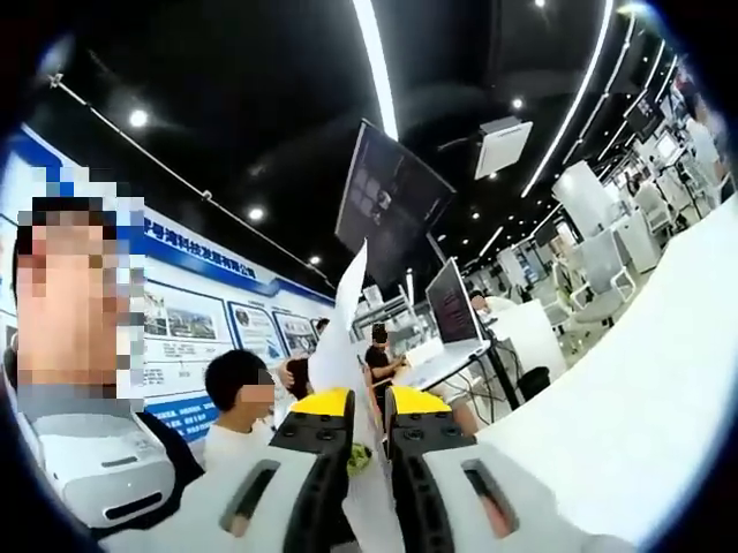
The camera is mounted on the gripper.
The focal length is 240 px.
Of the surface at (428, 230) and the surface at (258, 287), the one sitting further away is the surface at (258, 287).
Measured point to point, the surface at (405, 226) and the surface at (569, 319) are 209.5 cm apart.
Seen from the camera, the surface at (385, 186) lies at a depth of 71.9 cm.
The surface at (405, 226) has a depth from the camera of 75.7 cm.
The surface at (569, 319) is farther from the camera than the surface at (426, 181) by 111.2 cm.
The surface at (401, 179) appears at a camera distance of 65.8 cm.
